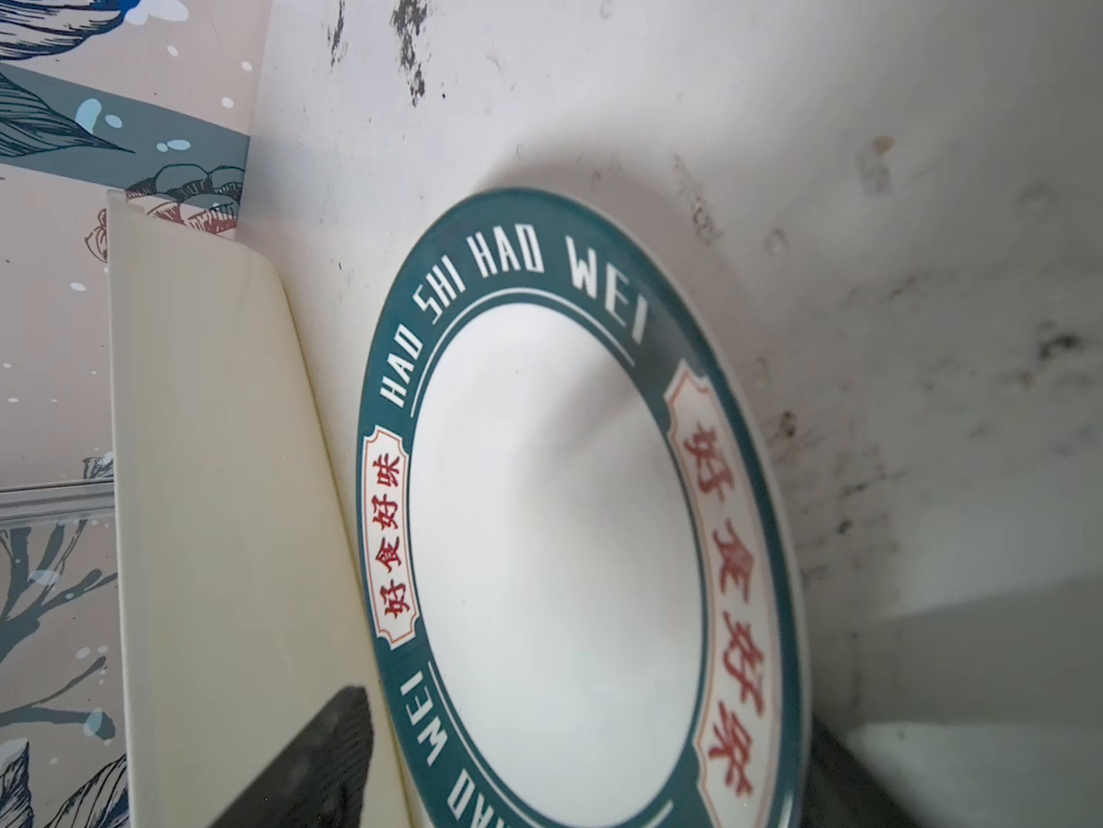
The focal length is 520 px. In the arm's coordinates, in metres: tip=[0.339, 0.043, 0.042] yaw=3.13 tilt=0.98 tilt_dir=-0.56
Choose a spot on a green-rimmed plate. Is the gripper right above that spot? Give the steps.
Green-rimmed plate: pixel (574, 536)
Spot straight below the gripper: (655, 666)
Error right in the picture ≈ -0.025 m
Error up in the picture ≈ 0.022 m
Picture right, in the arm's axes = (cos(yaw), sin(yaw)) = (cos(3.13), sin(3.13)) = (-1.000, 0.012)
Picture up, in the arm's axes = (-sin(yaw), cos(yaw)) = (-0.012, -1.000)
Move = error right · picture right + error up · picture up = -0.025 · (-1.000, 0.012) + 0.022 · (-0.012, -1.000) = (0.025, -0.022) m
Goal = tip + move = (0.339, 0.043) + (0.025, -0.022) = (0.364, 0.021) m
Length of the move = √(0.025² + (-0.022)²) = 0.033 m
Lined up (within 0.02 m)? 0.033 ≥ 0.02, so no
